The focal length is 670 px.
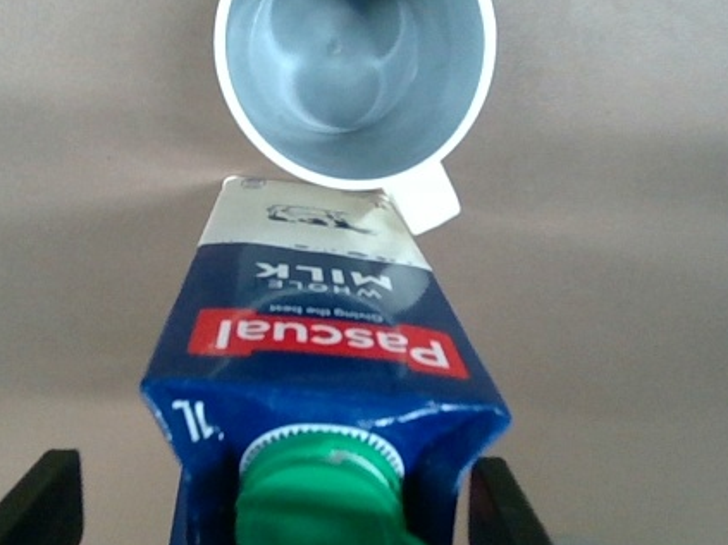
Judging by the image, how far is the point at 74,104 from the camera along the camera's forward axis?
27.3 cm

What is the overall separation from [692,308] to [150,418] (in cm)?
26.9

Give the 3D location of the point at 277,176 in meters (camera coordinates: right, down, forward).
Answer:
(-0.038, -0.043, 0.291)

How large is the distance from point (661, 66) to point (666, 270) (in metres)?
0.096

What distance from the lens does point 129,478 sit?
33.3 centimetres

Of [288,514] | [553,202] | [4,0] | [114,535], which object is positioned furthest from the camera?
[114,535]

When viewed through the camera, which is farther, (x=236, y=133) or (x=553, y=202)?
(x=553, y=202)

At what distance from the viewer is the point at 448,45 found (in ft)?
0.757

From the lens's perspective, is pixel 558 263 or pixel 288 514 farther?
pixel 558 263

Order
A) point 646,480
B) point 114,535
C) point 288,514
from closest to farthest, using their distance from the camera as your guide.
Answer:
point 288,514, point 114,535, point 646,480

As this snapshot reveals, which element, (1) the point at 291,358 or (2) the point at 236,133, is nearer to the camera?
(1) the point at 291,358

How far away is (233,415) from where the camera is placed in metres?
0.121

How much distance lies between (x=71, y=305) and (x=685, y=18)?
0.986 ft

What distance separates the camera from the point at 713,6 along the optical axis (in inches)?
11.36

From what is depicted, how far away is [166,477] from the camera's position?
0.335m

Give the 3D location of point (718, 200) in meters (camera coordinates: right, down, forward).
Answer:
(0.164, -0.034, 0.318)

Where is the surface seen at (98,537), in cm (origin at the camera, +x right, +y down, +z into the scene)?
(-13.8, 13.8, 34.2)

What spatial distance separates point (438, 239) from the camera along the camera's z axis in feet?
1.015

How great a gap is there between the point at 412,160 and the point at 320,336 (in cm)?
8.6

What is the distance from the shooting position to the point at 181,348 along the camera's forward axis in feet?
0.432

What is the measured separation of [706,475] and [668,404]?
5.1 cm

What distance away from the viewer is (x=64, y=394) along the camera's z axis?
12.39 inches

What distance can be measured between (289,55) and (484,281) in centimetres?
13.6
